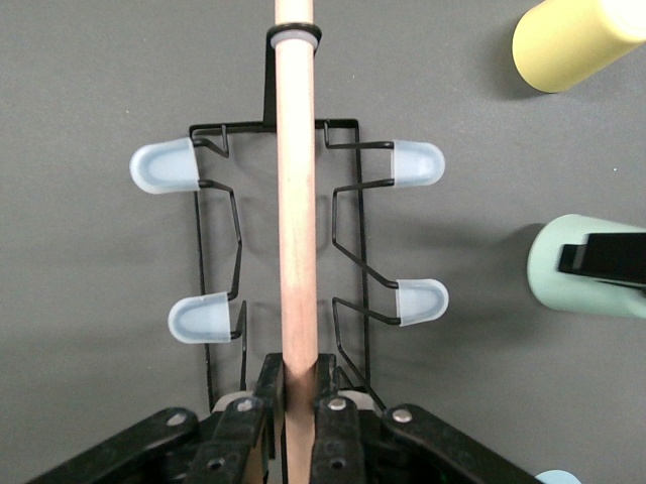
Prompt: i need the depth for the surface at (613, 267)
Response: 242mm.

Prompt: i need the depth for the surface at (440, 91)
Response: 331mm.

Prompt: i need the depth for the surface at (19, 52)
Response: 281mm.

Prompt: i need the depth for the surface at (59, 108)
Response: 287mm.

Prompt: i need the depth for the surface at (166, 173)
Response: 151mm.

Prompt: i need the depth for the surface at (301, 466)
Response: 155mm.

